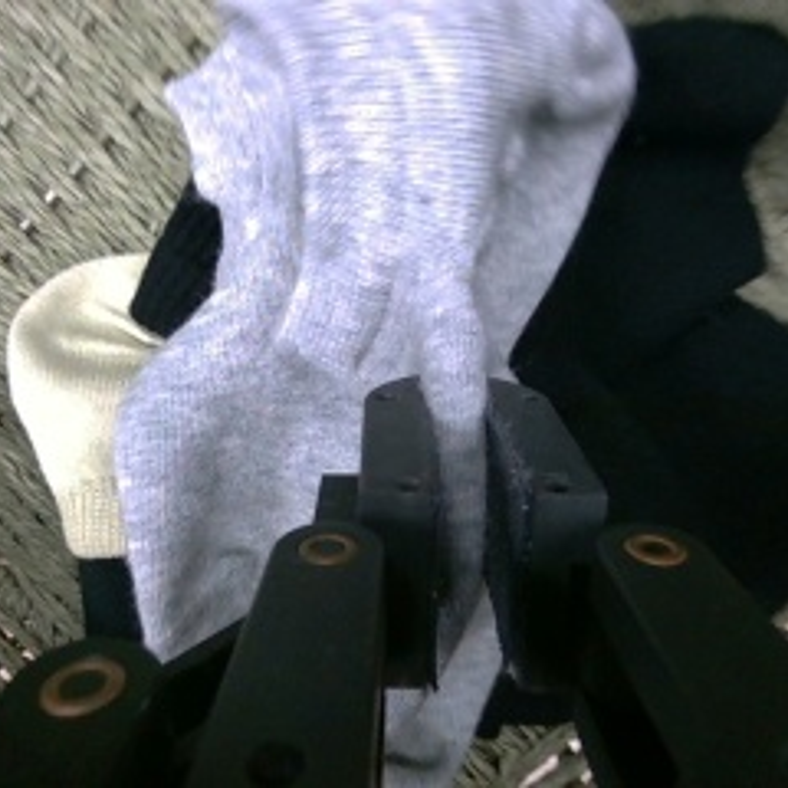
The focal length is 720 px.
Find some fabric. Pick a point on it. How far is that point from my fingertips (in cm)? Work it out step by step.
Where the fingertips would meet: pixel (442, 435), depth ~ 11.2 cm
Fabric: pixel (80, 349), depth ~ 15.6 cm
Forward = object depth - fingertip depth = 15.6 - 11.2 = 4.4 cm
Right of the fingertips ~ -7.6 cm
Down from the fingertips ~ -1.6 cm
Total distance = sqrt(forward**2 + right**2 + down**2) = sqrt(4.4**2 + (-7.6)**2 + (-1.6)**2) = 8.9 cm
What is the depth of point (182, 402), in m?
0.10
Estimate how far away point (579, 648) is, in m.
0.08
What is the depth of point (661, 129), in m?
0.14
